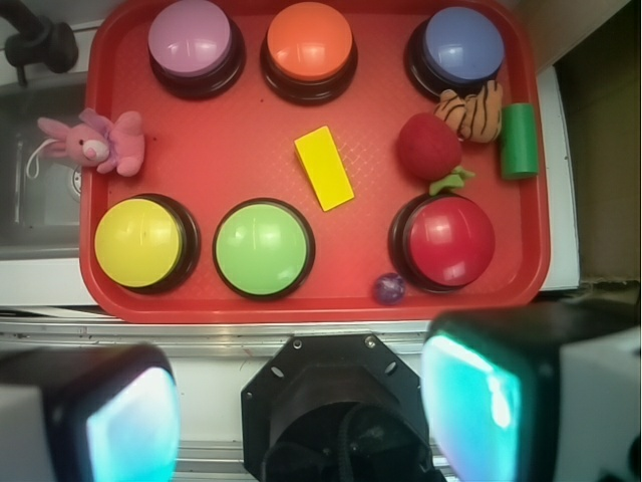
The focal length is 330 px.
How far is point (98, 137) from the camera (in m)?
0.25
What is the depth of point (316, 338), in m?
0.27
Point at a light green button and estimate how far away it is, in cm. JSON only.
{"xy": [261, 248], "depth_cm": 25.3}
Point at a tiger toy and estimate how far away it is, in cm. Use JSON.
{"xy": [470, 109], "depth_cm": 26.2}
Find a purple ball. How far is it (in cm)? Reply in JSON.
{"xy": [389, 290], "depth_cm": 27.0}
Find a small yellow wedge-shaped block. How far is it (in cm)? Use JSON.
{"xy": [324, 168], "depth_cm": 27.5}
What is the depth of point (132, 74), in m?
0.29
